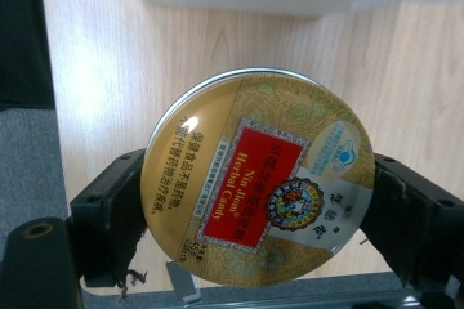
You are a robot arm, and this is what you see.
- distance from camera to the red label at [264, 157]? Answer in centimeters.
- approximately 7.6 cm
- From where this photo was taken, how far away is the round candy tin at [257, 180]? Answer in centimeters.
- approximately 7.8 cm
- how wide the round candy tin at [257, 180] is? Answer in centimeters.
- approximately 6.7 cm
